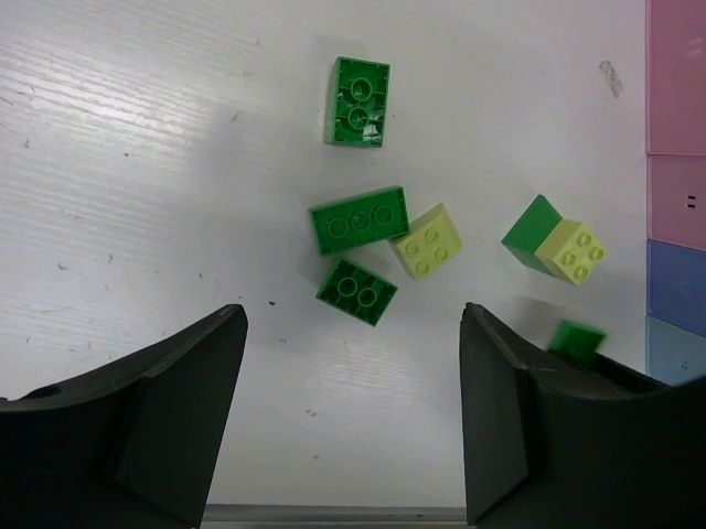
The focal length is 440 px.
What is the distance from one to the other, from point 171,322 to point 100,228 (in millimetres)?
70

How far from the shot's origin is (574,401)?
0.061 meters

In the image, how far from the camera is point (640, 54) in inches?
12.77

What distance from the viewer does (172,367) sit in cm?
9.2

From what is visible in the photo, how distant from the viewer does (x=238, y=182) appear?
265 millimetres

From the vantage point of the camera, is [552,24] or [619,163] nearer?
[552,24]

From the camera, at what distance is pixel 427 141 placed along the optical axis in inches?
11.54

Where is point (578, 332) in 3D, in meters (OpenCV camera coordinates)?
(0.151, 0.043, 0.289)

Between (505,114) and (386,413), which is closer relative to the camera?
(505,114)

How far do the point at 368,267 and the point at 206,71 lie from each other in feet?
0.518

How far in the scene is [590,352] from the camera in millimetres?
294

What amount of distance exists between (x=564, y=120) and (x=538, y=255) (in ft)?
0.358

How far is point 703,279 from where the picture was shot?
33.9 centimetres

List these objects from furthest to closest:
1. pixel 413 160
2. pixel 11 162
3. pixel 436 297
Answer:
pixel 436 297 → pixel 413 160 → pixel 11 162

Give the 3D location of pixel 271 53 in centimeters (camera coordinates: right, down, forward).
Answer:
(-4.7, -12.5, 25.1)

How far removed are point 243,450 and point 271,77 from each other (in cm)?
25.5

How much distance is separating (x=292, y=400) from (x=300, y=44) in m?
0.237

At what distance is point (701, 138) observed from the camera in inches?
12.13

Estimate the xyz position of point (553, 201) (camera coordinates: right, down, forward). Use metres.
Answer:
(0.156, -0.052, 0.336)

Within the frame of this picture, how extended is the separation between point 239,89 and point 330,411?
0.759ft

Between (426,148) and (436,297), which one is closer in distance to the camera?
(426,148)

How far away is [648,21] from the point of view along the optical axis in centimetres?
31.6

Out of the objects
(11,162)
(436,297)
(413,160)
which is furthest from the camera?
(436,297)
